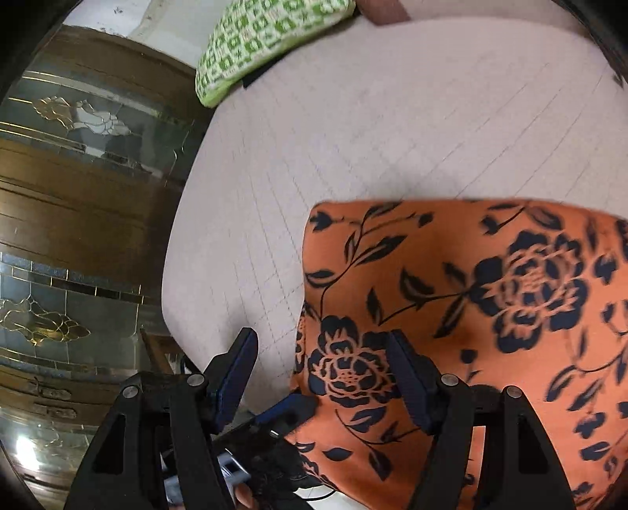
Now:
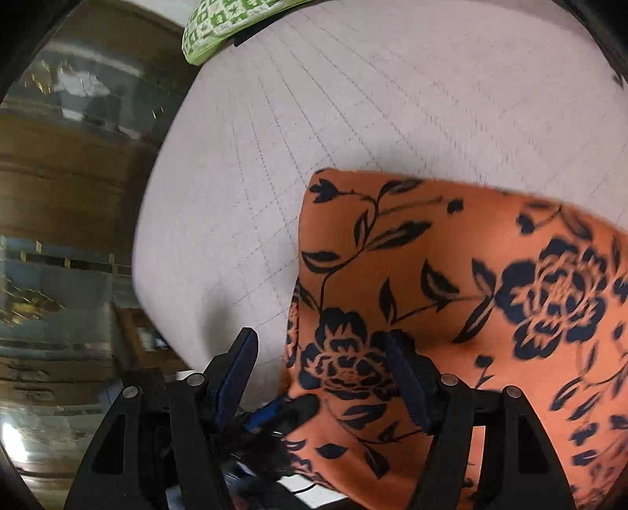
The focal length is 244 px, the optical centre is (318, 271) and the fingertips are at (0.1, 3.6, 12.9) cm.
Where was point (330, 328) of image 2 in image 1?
[329, 333]
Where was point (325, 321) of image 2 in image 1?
[325, 329]
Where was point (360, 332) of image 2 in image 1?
[353, 334]
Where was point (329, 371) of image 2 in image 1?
[331, 374]
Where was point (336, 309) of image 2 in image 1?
[333, 316]
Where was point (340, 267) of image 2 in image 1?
[334, 281]
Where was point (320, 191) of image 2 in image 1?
[317, 221]
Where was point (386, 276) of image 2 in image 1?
[371, 284]
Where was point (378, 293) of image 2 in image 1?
[366, 299]
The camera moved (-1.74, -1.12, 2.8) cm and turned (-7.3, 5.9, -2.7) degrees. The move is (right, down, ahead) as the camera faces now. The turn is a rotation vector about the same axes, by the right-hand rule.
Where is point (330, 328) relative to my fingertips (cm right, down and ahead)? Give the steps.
Match in image 1: (329, 333)
Lens distortion: small
With the camera's turn undone = (329, 333) rotated by (7.3, -5.9, 2.7) degrees = (302, 301)
Parallax in x = 302 - 330 = -28 px
Pixels from centre = 302 - 318 = -16 px
Depth = (focal length * move right - pixels from centre * move ahead) / parallax = (244 * (-1.74) - (-16) * 2.8) / (-28) = (-424.56 - (-44.8)) / (-28) = -379.76 / (-28) = 13.6 cm
Right of the camera = (x - centre x) * depth / focal length = (330 - 318) * 13.6 / 244 = 0.7 cm
Down from the camera = (y - centre y) * depth / focal length = (328 - 271) * 13.6 / 244 = 3.2 cm
From the fingertips = (right, down, depth) - fingertips = (0.7, 3.2, 13.6) - (0.1, 3.6, 12.9) = (0.6, -0.4, 0.7) cm
Would closing now pinch that exact spot? maybe
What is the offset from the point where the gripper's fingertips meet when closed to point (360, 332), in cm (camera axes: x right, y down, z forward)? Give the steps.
Match in image 1: (353, 334)
Lens distortion: small
With the camera's turn undone = (353, 334) rotated by (7.3, -5.9, 2.7) degrees = (325, 302)
Parallax in x = 325 - 360 = -35 px
Pixels from centre = 325 - 318 = 7 px
Depth = (focal length * move right - pixels from centre * move ahead) / parallax = (244 * (-1.74) - 7 * 2.8) / (-35) = (-424.56 - 19.6) / (-35) = -444.16 / (-35) = 12.7 cm
Right of the camera: about 2.3 cm
Down from the camera: about 3.3 cm
From the fingertips = (right, down, depth) - fingertips = (2.3, 3.3, 12.7) - (0.1, 3.6, 12.9) = (2.2, -0.3, -0.2) cm
Would closing now pinch that exact spot? maybe
